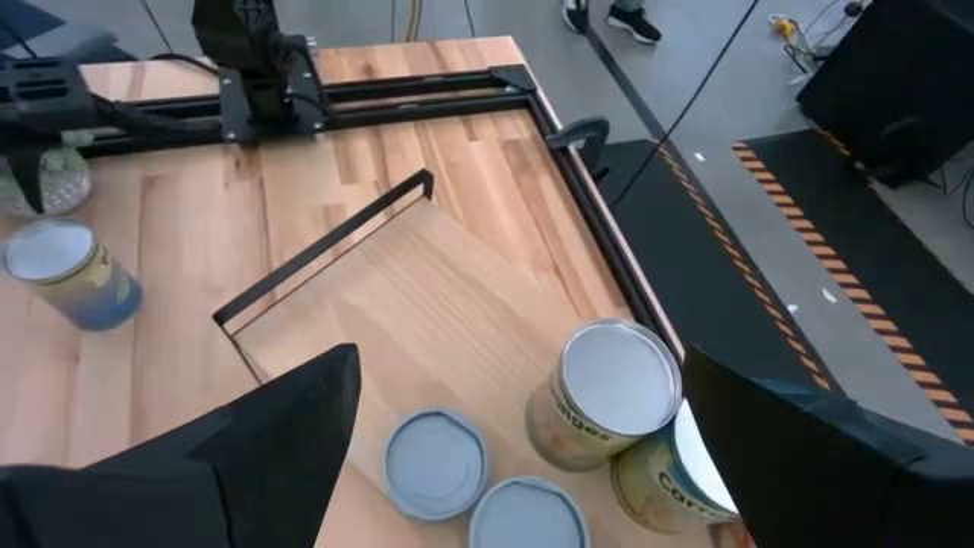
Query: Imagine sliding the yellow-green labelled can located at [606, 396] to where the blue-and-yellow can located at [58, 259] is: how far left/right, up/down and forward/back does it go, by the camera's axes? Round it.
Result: left: 43 centimetres; up: 8 centimetres; forward: 16 centimetres
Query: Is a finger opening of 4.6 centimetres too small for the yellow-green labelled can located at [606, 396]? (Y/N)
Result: Y
